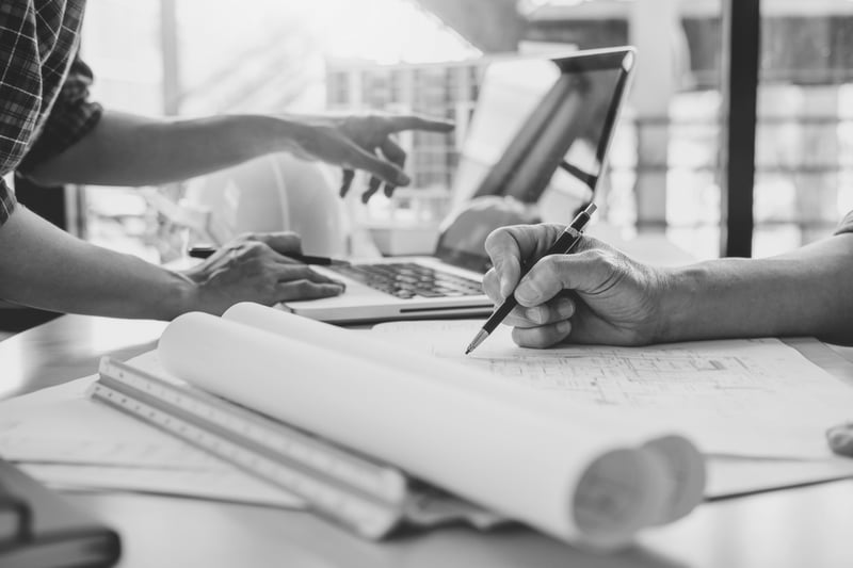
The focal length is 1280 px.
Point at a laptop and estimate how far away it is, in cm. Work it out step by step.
Location: (493, 165)
Edge pixels: (365, 322), (621, 47)
Span in pixels = sqrt((621 - 365)**2 + (322 - 47)**2) = 376 px
True span ~ 35.6 cm
Distance from the camera = focal length * true span / span in pixels = 1280 * 35.6 / 376 = 121.2 cm
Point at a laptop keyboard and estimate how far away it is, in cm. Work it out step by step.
Location: (411, 280)
Edge pixels: (330, 266), (482, 289)
Span in pixels = sqrt((482 - 330)**2 + (289 - 266)**2) = 154 px
True span ~ 13.3 cm
Distance from the camera = focal length * true span / span in pixels = 1280 * 13.3 / 154 = 110.5 cm
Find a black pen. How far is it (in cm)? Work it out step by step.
Location: (295, 257)
Edge pixels: (189, 250), (349, 263)
Span in pixels = sqrt((349 - 189)**2 + (263 - 250)**2) = 161 px
True span ~ 14.2 cm
Distance from the camera = focal length * true span / span in pixels = 1280 * 14.2 / 161 = 112.9 cm
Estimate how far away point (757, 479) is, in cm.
65.8
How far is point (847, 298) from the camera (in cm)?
92.6
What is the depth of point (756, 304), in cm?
90.9
